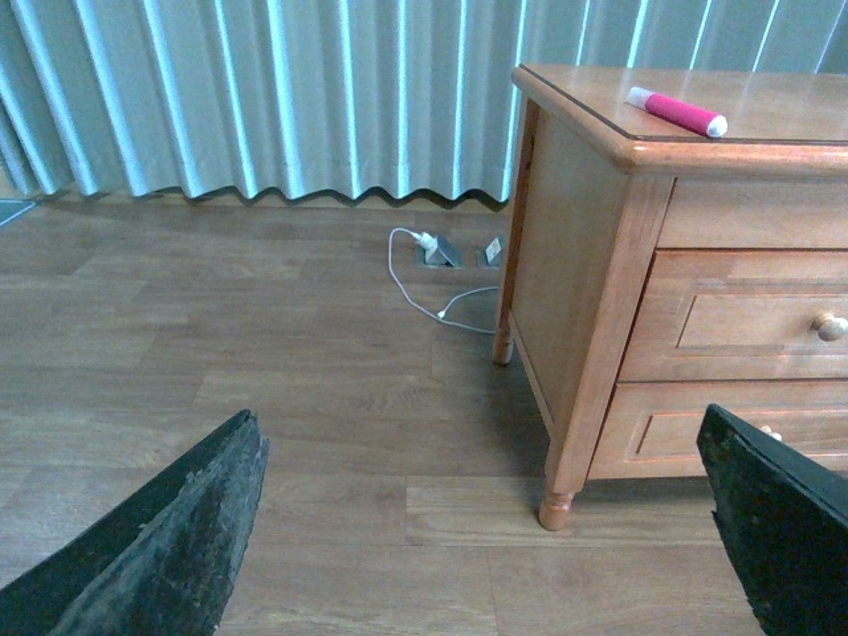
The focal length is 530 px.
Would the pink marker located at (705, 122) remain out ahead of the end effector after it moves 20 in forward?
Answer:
no
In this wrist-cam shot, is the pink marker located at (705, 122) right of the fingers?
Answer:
yes
